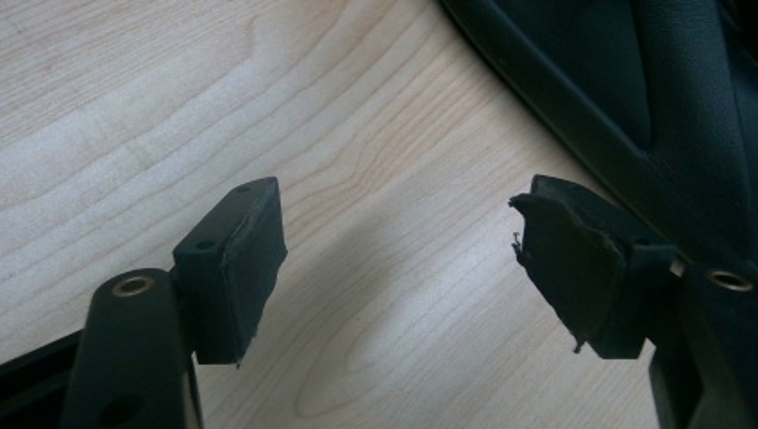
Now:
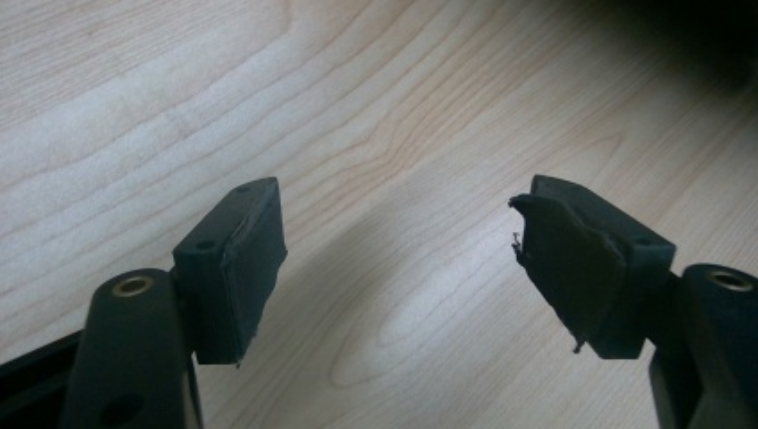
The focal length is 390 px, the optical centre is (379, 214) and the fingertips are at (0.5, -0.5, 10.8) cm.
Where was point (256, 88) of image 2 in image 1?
[218, 116]
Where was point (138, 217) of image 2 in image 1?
[99, 251]
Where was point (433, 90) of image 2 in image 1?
[401, 109]
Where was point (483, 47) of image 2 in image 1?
[453, 63]
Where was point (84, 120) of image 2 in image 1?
[43, 156]
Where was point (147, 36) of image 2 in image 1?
[106, 68]
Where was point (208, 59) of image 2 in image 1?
[169, 89]
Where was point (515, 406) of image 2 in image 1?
out of view
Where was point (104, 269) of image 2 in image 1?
[64, 305]
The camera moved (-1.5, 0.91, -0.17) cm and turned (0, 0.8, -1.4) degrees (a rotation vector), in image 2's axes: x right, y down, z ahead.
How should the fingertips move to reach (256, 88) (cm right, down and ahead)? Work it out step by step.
Same point in image 1: (218, 116)
Lens distortion: small
Corrected for the turn = (218, 116) rotated by (0, -0.8, 1.4) degrees = (214, 111)
Shift in x = 214 - 256 = -42 px
Pixels from centre = 214 - 379 = -165 px
Depth = (focal length * move right - pixels from centre * move ahead) / shift = (390 * (-1.5) - (-165) * (-0.17)) / (-42) = (-585 - 28.05) / (-42) = -613.05 / (-42) = 14.6 cm
Right of the camera = (x - centre x) * depth / focal length = (256 - 379) * 14.6 / 390 = -4.6 cm
Down from the camera = (y - centre y) * depth / focal length = (88 - 214) * 14.6 / 390 = -4.7 cm
Offset = (right, down, depth) - fingertips = (-4.6, -4.7, 14.6) - (0.5, -0.5, 10.8) = (-5.1, -4.2, 3.8) cm
Between the fingers? no
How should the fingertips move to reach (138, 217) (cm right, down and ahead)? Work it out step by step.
Same point in image 1: (99, 251)
Lens distortion: small
Corrected for the turn = (99, 251) rotated by (0, -0.8, 1.4) degrees = (90, 244)
Shift in x = 90 - 138 = -48 px
Pixels from centre = 90 - 379 = -289 px
Depth = (focal length * move right - pixels from centre * move ahead) / shift = (390 * (-1.5) - (-289) * (-0.17)) / (-48) = (-585 - 49.13) / (-48) = -634.13 / (-48) = 13.2 cm
Right of the camera = (x - centre x) * depth / focal length = (138 - 379) * 13.2 / 390 = -8.2 cm
Down from the camera = (y - centre y) * depth / focal length = (217 - 214) * 13.2 / 390 = 0.1 cm
Offset = (right, down, depth) - fingertips = (-8.2, 0.1, 13.2) - (0.5, -0.5, 10.8) = (-8.7, 0.6, 2.4) cm
Between the fingers? no
